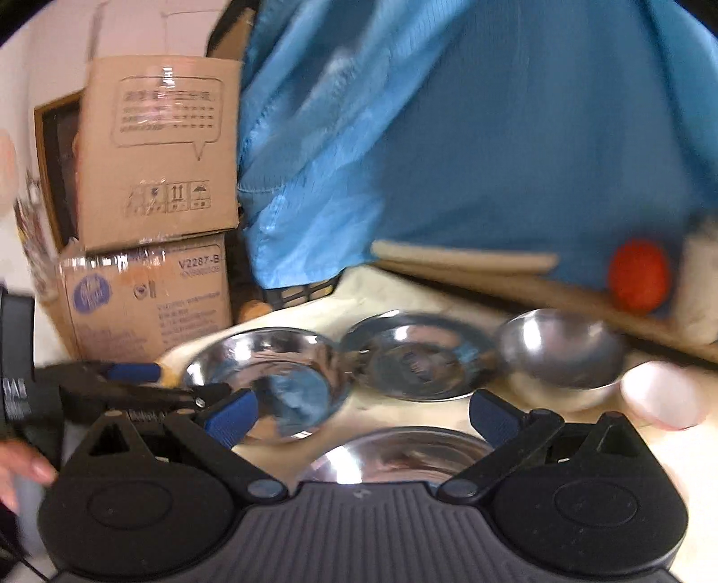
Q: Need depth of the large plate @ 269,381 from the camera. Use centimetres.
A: That's 33 cm.
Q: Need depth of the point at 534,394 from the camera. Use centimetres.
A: That's 23 cm.
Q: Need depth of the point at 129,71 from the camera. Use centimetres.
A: That's 19 cm.
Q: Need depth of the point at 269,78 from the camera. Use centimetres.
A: That's 27 cm.
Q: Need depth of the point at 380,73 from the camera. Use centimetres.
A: That's 25 cm.
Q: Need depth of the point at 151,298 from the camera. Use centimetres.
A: That's 31 cm.
